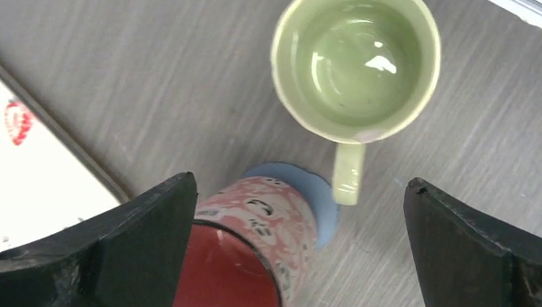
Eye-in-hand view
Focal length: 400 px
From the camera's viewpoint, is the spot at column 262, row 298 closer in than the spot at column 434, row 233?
no
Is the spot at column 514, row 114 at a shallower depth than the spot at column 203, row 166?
yes
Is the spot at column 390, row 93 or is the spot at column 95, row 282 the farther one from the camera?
the spot at column 390, row 93
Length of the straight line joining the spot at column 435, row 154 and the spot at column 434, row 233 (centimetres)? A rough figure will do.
roughly 18 centimetres
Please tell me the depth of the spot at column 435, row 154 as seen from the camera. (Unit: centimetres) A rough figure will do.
roughly 28 centimetres
